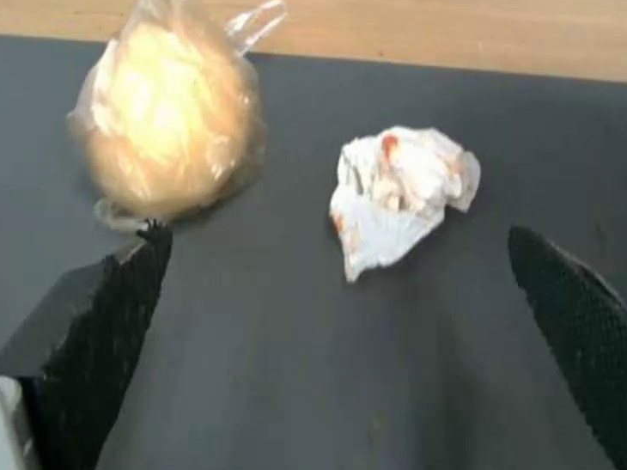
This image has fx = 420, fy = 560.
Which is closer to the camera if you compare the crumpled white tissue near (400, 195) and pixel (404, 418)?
pixel (404, 418)
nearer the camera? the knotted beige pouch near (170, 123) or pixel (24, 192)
the knotted beige pouch near (170, 123)
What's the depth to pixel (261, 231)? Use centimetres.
19.8cm
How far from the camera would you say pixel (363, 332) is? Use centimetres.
16.9cm
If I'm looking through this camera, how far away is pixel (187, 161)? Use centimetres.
17.9cm
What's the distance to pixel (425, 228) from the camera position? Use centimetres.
18.3cm
